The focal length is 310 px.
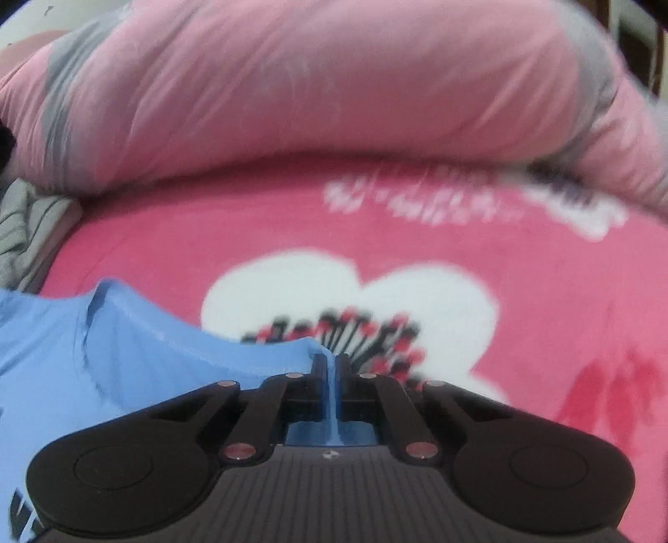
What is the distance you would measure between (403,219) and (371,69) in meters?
0.135

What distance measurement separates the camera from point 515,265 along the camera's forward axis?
21.8 cm

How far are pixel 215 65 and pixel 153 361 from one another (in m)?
0.239

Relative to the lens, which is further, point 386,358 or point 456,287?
point 456,287

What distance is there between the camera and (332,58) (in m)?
0.206

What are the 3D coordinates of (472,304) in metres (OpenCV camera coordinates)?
(0.093, 0.012, 0.194)

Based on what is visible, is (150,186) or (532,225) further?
(150,186)

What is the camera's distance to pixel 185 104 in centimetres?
22.7

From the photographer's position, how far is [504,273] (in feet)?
0.698

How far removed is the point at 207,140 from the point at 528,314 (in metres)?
0.316

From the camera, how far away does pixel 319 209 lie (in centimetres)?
27.1

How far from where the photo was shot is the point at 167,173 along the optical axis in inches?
12.12

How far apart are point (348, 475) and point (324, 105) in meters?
0.273

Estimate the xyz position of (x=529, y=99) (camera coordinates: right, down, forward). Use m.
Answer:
(0.197, -0.187, 0.224)

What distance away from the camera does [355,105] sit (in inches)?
9.59

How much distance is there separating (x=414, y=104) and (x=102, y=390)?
1.092 feet

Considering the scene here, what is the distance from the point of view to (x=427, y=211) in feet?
0.870

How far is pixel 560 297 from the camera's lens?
19.4cm

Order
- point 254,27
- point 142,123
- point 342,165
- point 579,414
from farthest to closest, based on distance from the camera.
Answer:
point 342,165, point 142,123, point 254,27, point 579,414

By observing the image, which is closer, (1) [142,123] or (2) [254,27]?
(2) [254,27]

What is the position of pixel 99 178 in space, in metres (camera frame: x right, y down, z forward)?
(-0.280, -0.131, 0.283)

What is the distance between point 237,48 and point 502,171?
32.0 cm

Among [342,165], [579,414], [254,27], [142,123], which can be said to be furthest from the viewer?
[342,165]
